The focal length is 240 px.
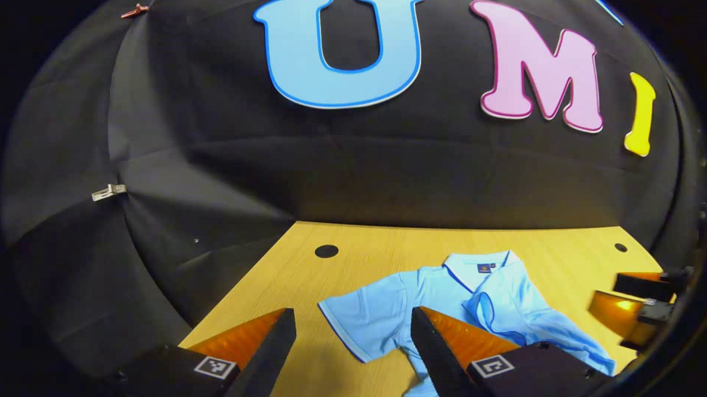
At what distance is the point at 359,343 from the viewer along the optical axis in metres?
0.27

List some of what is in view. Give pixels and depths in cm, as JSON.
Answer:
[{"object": "light blue shirt", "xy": [442, 304], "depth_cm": 34.2}, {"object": "wooden tabletop", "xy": [546, 252], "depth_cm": 40.9}]

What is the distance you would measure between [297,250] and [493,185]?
1.544 feet

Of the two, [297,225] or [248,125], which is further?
[297,225]

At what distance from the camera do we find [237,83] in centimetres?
39.3

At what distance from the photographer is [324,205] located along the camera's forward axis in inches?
22.88

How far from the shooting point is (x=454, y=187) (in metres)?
0.48

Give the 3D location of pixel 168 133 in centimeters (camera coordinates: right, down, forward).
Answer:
(-46.5, -19.3, 44.6)

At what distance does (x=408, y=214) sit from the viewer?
55.5 centimetres

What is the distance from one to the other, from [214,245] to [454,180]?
64.3 cm

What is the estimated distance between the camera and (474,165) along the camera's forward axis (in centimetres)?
43.7

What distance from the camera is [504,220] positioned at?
50.6cm

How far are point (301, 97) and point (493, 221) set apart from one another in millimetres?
538

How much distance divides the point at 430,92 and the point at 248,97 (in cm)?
35.1

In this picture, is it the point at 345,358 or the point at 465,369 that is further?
the point at 345,358

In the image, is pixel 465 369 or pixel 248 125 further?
pixel 248 125

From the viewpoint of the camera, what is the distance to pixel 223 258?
58.4 cm

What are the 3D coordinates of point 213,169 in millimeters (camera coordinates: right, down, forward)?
(-340, -82, 503)
